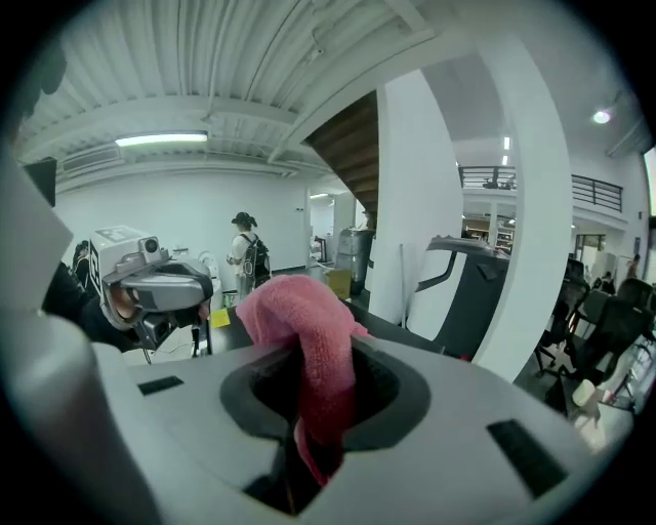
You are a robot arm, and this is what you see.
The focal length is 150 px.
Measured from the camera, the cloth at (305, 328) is 0.08 meters away.
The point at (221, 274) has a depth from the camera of 2.97 meters.
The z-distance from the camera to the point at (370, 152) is 1.86 meters.
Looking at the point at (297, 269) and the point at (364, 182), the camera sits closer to the point at (364, 182).
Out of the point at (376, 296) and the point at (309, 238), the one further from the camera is the point at (309, 238).
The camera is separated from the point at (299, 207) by 3.77 meters.
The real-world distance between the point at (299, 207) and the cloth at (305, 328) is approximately 4.00 meters.
